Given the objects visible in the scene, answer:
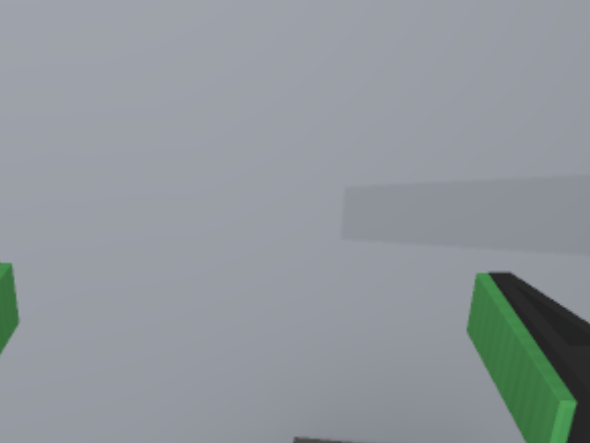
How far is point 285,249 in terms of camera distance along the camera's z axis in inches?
5.28

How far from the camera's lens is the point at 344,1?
11.3 centimetres

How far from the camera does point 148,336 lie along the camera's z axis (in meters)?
0.140

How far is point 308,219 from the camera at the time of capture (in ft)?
0.432

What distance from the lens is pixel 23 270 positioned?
13.0 cm

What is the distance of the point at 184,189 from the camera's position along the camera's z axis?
4.96 inches

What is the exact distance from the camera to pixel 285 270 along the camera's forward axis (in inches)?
5.37

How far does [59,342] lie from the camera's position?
139 mm
